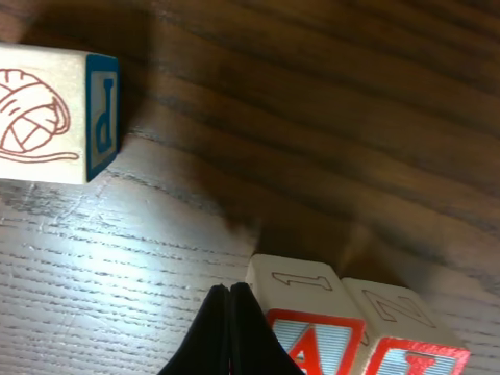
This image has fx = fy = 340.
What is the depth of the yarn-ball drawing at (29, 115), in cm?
7.8
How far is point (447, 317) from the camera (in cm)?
13.2
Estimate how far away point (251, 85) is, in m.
0.102
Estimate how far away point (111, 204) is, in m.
0.111
